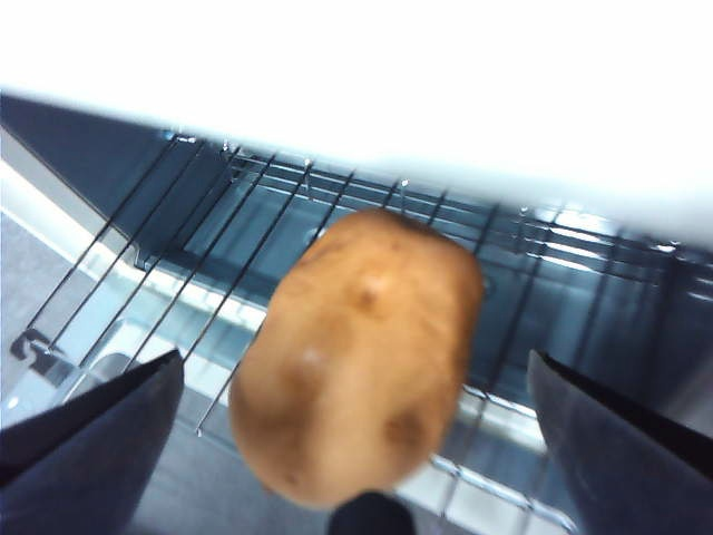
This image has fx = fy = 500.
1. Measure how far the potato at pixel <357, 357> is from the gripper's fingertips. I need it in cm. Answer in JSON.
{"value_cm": 1.8}
